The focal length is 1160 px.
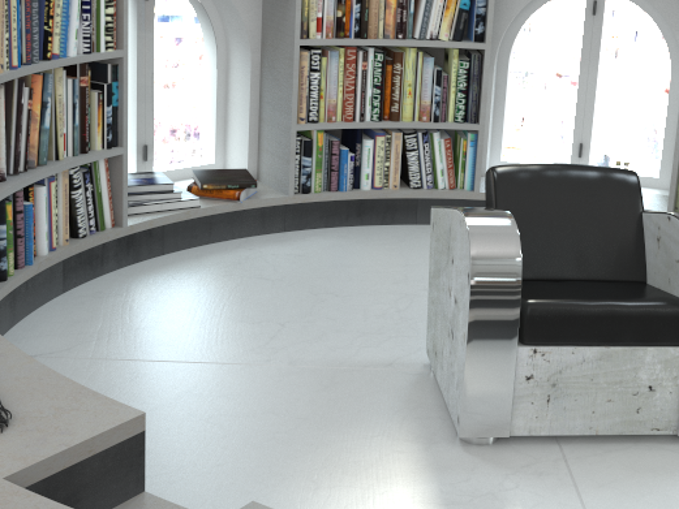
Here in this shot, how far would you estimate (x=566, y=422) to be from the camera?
134 inches

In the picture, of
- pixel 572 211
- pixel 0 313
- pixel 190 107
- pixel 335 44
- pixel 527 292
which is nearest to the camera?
pixel 527 292

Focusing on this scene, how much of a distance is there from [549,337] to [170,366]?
1.29 metres

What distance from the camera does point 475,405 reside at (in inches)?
132

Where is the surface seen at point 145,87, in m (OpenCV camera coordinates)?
(-1.57, -1.36, 9.41)

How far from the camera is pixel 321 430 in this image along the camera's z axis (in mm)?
3477

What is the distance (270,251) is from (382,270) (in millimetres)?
524

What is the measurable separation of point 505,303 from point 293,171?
225 centimetres

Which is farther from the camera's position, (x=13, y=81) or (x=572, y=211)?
(x=13, y=81)

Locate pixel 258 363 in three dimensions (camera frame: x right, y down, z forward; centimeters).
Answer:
(-27, 37, 393)

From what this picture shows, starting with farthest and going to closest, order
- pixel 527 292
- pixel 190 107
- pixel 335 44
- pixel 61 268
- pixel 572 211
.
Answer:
pixel 190 107, pixel 335 44, pixel 61 268, pixel 572 211, pixel 527 292

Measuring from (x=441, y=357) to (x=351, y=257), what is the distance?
1.47m

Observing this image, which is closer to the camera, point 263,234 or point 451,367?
point 451,367

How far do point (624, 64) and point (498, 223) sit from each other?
28.1m

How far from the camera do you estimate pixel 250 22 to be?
17.7 feet

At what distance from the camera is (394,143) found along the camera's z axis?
218 inches

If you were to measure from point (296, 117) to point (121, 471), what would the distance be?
3.14m

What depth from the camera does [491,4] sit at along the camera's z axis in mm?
5341

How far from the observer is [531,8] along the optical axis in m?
5.79

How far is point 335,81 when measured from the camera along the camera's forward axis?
5.33 meters

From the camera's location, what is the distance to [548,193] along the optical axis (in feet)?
12.3

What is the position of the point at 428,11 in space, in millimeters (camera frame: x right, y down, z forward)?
(416, -1146, 5363)

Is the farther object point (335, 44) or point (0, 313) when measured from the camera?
point (335, 44)
